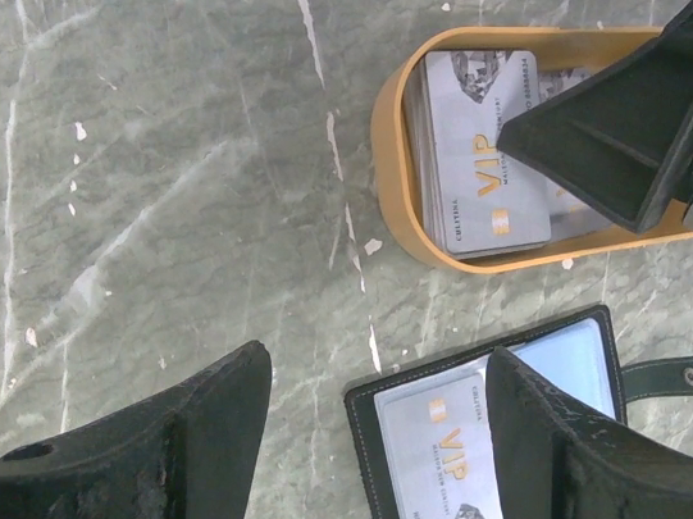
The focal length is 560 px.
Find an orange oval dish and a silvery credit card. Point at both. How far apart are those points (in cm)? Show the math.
Orange oval dish: pixel (565, 48), depth ≈ 26.1 cm
Silvery credit card: pixel (482, 82), depth ≈ 24.1 cm
Difference across the image ≈ 4.9 cm
Depth difference = 26.1 − 24.1 = 2.0 cm
Straight-line distance = √(difference across the image² + depth difference²) = √(4.9² + 2.0²) = 5.3 cm
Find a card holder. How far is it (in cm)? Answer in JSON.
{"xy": [651, 374], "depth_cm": 31.9}
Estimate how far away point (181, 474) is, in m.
0.088
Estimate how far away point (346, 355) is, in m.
0.261
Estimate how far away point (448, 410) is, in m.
0.273
